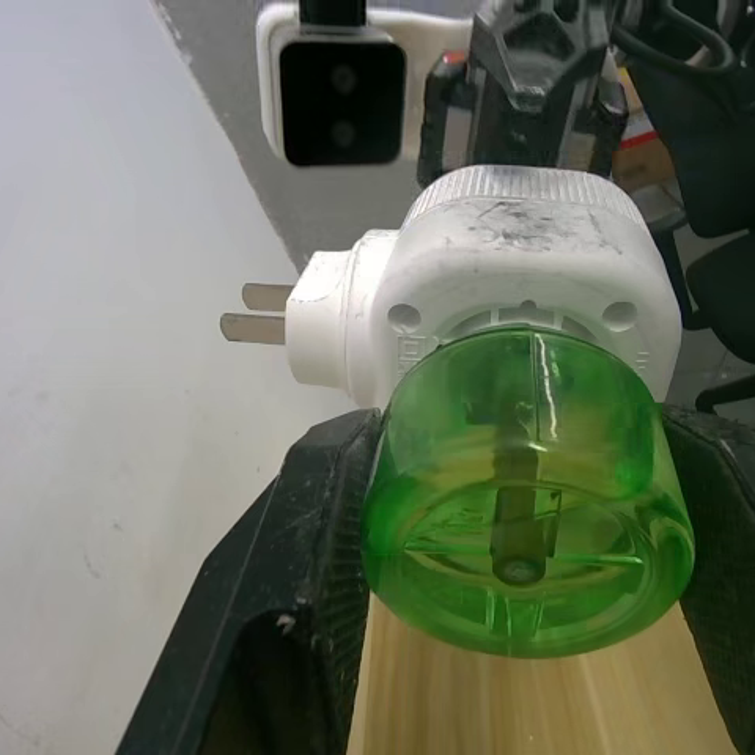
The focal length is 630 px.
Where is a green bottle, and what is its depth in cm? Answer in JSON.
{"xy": [529, 527], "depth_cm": 7.6}
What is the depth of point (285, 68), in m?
0.175
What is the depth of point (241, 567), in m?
0.063
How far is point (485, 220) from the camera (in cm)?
10.1
